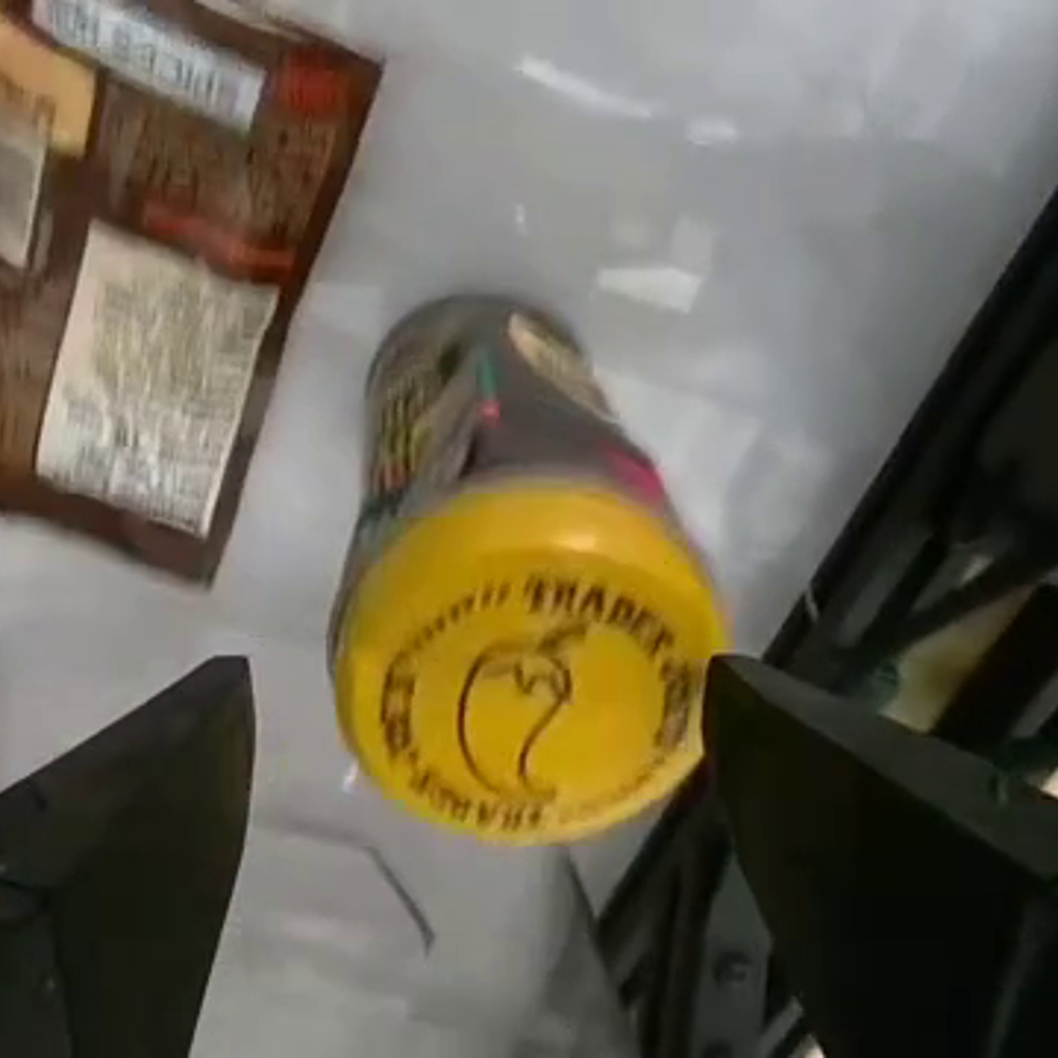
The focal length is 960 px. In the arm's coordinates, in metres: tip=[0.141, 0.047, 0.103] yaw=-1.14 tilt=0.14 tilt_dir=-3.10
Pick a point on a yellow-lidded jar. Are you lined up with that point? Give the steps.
Yellow-lidded jar: at (527, 683)
Spot straight below the gripper: (493, 693)
Error right in the picture ≈ 0.003 m
Error up in the picture ≈ 0.001 m
Picture right, in the arm's axes = (cos(yaw), sin(yaw)) = (cos(-1.14), sin(-1.14)) = (0.418, -0.909)
Picture up, in the arm's axes = (-sin(yaw), cos(yaw)) = (0.909, 0.418)
Move = error right × picture right + error up × picture up = 0.003 × (0.418, -0.909) + 0.001 × (0.909, 0.418) = (0.002, -0.002) m
Target = tip + move = (0.141, 0.047) + (0.002, -0.002) = (0.143, 0.045) m
Distance to move = √(0.002² + (-0.002)²) = 0.003 m
Lined up (within 0.02 m)? 0.003 < 0.02, so yes
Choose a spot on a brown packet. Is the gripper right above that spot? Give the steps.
Brown packet: at (133, 295)
Spot straight below the gripper: (493, 693)
Error right in the picture ≈ -0.070 m
Error up in the picture ≈ 0.020 m
Picture right, in the arm's axes = (cos(yaw), sin(yaw)) = (cos(-1.14), sin(-1.14)) = (0.418, -0.909)
Picture up, in the arm's axes = (-sin(yaw), cos(yaw)) = (0.909, 0.418)
Move = error right × picture right + error up × picture up = -0.070 × (0.418, -0.909) + 0.020 × (0.909, 0.418) = (-0.011, 0.072) m
Target = tip + move = (0.141, 0.047) + (-0.011, 0.072) = (0.130, 0.119) m
Distance to move = √((-0.011)² + 0.072²) = 0.073 m
Lined up (within 0.02 m)? 0.073 ≥ 0.02, so no
